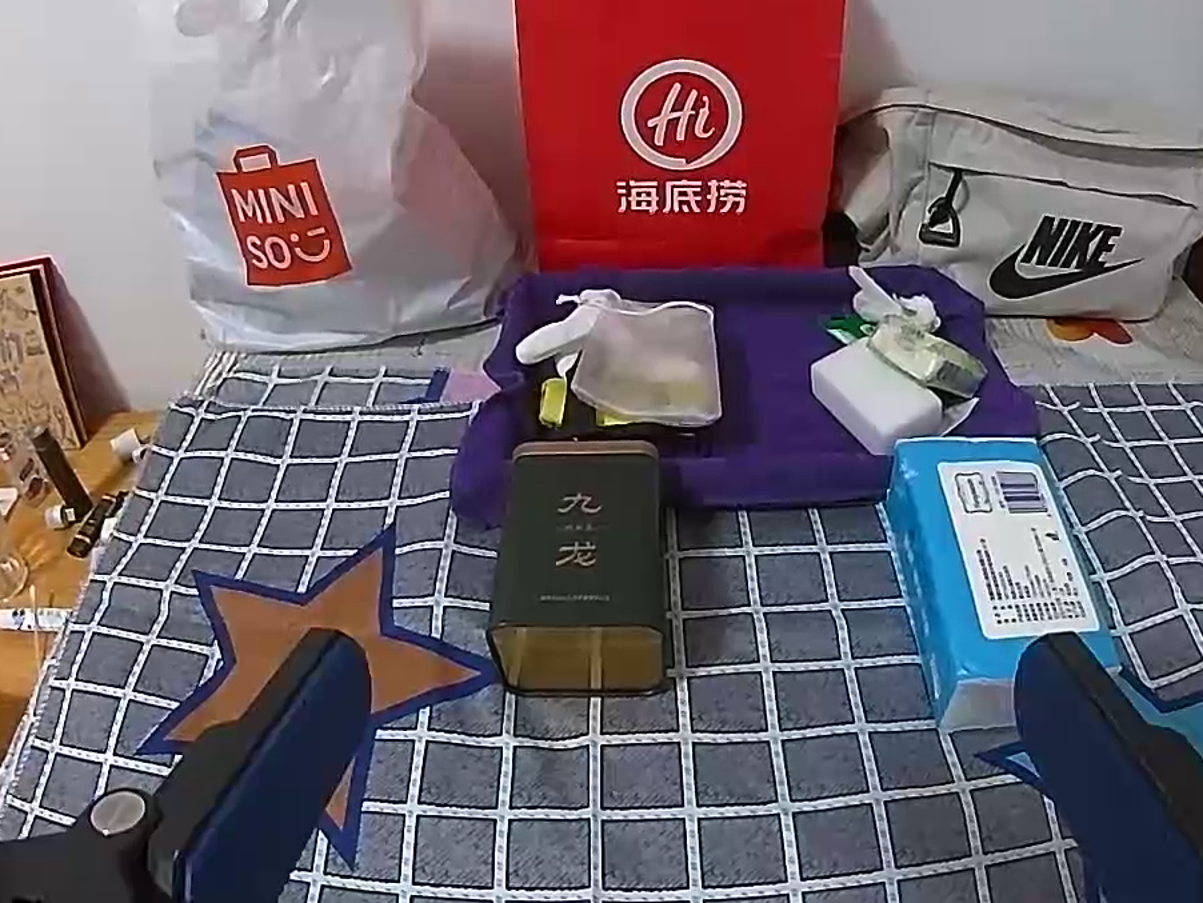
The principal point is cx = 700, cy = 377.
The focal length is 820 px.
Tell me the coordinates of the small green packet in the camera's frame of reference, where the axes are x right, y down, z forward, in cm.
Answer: (14.6, -3.3, 50.0)
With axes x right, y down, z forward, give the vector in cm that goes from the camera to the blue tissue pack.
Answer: (15.2, 7.6, 38.1)
